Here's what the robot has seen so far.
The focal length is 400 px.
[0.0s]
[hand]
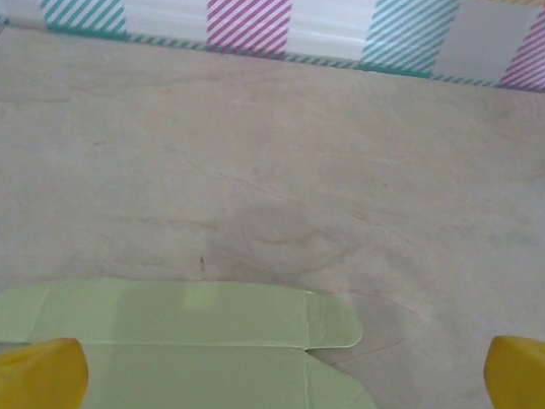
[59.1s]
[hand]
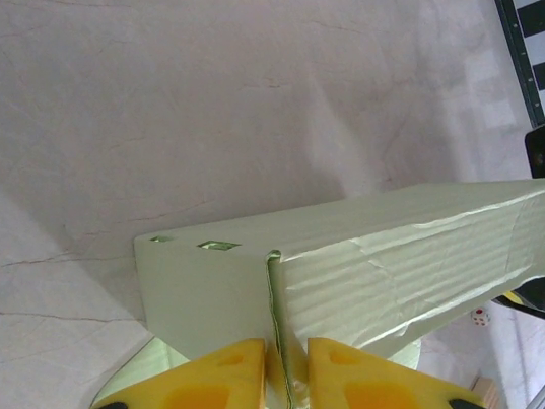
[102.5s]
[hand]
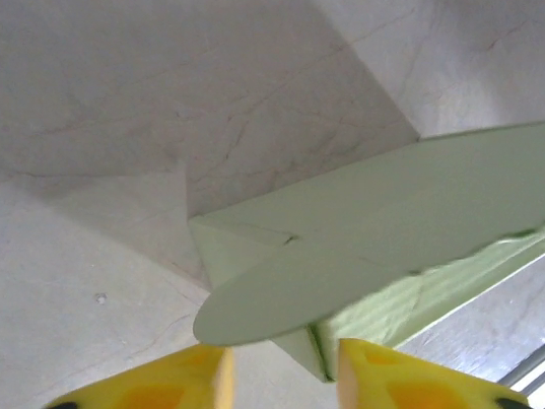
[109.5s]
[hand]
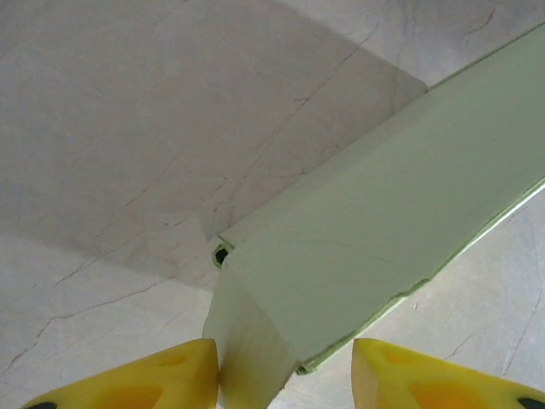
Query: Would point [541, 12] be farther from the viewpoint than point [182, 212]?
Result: yes
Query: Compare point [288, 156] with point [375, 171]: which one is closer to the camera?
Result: point [375, 171]
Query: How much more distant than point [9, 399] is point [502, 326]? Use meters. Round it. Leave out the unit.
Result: 0.04
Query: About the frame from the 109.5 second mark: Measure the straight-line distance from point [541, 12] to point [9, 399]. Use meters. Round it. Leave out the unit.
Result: 0.36
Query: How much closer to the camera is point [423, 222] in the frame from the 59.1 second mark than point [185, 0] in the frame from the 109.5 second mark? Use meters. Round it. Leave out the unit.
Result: 0.08
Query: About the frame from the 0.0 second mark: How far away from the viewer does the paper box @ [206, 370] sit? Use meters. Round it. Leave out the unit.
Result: 0.20
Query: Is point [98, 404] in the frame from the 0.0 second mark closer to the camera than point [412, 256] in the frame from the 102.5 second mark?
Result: no
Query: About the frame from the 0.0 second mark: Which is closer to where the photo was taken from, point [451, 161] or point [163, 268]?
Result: point [163, 268]
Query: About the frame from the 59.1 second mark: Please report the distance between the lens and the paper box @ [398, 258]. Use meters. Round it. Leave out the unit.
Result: 0.12
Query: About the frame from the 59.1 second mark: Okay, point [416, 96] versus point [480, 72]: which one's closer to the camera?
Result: point [416, 96]
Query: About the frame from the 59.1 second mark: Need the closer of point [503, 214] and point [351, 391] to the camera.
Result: point [351, 391]
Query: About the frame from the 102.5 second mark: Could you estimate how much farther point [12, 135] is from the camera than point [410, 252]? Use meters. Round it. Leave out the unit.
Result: 0.08
